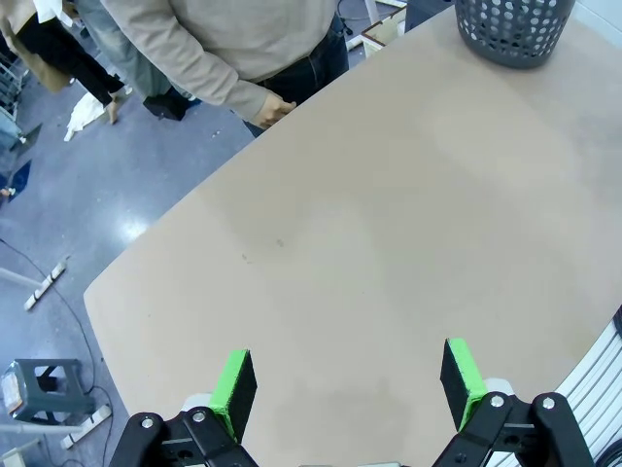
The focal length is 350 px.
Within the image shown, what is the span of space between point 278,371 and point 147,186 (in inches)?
65.09

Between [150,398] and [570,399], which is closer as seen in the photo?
[570,399]

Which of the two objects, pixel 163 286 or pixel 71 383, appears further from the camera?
pixel 71 383

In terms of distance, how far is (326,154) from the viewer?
531 millimetres

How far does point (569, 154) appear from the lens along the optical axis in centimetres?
42.8

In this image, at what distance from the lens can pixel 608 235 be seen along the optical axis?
1.226 feet

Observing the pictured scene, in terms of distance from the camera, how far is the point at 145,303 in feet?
1.73

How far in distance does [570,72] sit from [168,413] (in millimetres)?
903

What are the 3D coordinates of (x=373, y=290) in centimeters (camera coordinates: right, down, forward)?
(8.3, 6.8, 44.5)

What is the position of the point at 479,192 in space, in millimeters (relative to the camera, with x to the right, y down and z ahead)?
(238, -64, 450)

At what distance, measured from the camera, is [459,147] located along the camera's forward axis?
1.572ft

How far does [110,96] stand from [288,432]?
2.43 m

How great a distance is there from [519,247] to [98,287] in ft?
2.26

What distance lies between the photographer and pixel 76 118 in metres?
2.22

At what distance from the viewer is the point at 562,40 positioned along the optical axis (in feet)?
1.62

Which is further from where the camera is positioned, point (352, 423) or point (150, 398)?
point (150, 398)

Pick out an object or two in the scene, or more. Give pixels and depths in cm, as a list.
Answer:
- basket (515, 29): 40.8 cm

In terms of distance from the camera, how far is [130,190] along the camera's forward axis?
180.9 centimetres
